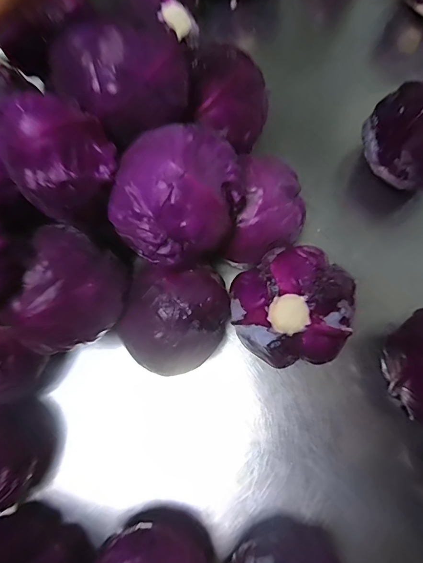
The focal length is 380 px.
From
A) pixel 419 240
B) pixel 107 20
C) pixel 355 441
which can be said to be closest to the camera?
pixel 107 20

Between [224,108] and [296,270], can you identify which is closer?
[296,270]

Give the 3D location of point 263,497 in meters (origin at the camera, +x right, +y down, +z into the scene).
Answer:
(0.046, 0.194, 0.347)

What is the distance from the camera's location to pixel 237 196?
0.292 metres

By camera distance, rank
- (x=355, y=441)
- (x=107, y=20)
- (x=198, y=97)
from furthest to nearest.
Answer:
1. (x=355, y=441)
2. (x=198, y=97)
3. (x=107, y=20)

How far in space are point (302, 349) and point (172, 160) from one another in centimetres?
17.6

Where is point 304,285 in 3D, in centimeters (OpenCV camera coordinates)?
(7.2, 0.3, 30.1)

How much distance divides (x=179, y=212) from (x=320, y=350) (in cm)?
16.1

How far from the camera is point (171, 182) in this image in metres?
0.242

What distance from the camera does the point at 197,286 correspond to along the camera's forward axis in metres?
0.307

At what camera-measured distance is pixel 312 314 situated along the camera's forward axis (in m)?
0.296

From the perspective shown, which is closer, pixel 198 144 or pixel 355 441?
pixel 198 144

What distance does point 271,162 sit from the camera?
33.3 centimetres

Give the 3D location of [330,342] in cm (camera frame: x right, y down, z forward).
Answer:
(9.4, 4.8, 30.6)

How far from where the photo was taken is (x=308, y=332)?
0.299 metres

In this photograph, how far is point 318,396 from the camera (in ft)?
1.227

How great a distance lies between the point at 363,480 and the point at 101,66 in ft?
1.387

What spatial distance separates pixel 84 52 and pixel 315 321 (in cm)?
25.4

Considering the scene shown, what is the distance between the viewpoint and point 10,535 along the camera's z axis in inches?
11.90

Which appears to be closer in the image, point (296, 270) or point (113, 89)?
point (113, 89)

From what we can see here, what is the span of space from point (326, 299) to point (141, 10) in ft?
0.819

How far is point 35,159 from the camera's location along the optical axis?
228mm

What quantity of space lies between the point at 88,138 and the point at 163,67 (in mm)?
83
